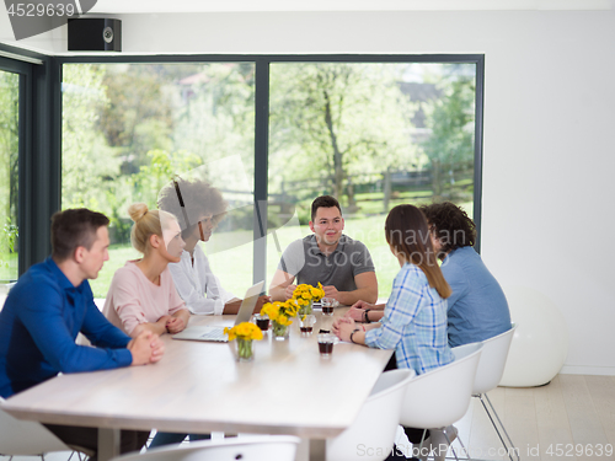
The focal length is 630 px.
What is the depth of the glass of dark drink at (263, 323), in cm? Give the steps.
Endpoints: (263, 315), (263, 331)
True span ≈ 7.2 cm
Apparent span = 331 - 315 = 16 px
Distance from the camera = focal length · true span / apparent span = 630 · 7.2 / 16 = 283.5 cm
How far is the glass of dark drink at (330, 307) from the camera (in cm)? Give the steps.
Endpoints: (321, 303), (339, 303)
True span ≈ 9.2 cm
Apparent span = 339 - 321 = 18 px
Distance from the camera = focal length · true span / apparent span = 630 · 9.2 / 18 = 322.0 cm
